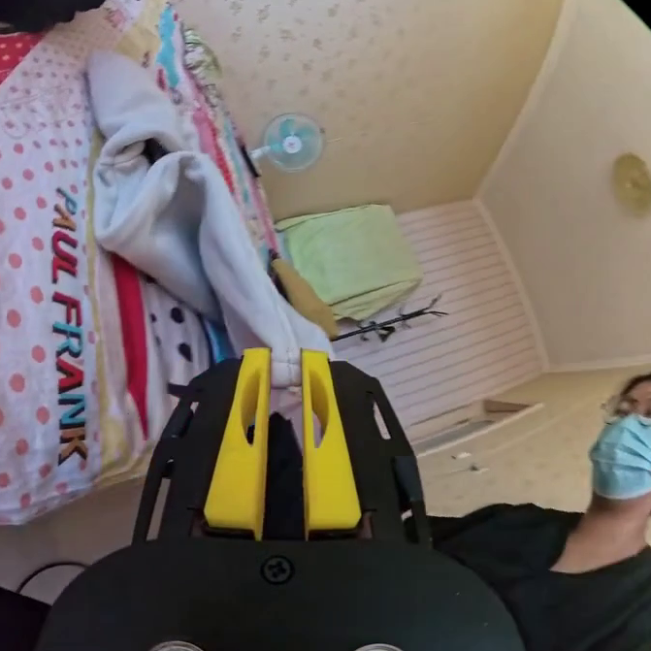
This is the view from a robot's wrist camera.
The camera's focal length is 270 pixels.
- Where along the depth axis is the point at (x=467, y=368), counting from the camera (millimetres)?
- 2369 mm
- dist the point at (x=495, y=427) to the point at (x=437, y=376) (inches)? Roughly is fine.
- 33 in
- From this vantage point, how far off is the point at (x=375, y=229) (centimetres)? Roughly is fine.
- 224 cm
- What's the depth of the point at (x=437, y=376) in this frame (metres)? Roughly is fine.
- 2.37 m
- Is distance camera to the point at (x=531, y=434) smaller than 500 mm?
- no
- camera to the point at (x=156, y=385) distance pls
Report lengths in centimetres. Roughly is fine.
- 18 cm
